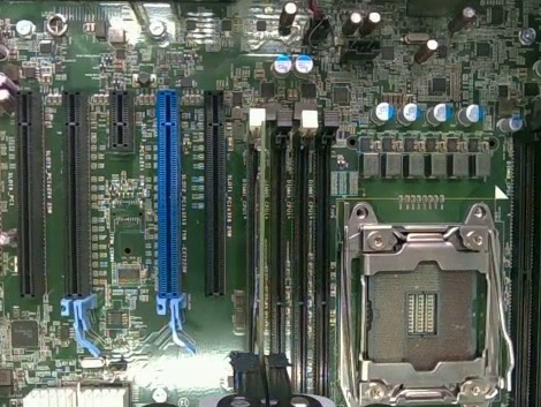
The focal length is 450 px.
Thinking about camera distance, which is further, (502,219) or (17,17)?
(502,219)

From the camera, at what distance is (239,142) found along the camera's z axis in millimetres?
209

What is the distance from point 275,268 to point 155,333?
63mm

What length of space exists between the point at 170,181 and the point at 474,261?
0.472 feet

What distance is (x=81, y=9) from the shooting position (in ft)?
0.67

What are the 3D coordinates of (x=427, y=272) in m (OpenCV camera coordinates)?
(0.073, 0.032, 0.214)

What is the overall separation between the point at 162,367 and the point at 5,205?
0.338ft

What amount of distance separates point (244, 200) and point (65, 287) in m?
0.09

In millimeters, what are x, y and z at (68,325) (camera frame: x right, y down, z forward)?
(-93, 56, 200)

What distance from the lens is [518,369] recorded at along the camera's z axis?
21.8 centimetres

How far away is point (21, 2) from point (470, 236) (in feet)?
0.76

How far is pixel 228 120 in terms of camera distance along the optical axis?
209 millimetres

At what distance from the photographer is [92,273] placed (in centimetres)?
20.1

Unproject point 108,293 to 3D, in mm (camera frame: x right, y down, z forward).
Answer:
(-74, 41, 202)

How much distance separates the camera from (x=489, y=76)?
0.22m

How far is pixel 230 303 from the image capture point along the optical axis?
0.682ft

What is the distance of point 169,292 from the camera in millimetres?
198

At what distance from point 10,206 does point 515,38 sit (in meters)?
0.25

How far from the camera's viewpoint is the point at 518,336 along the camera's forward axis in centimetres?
21.9

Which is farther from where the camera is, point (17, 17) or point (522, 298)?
point (522, 298)
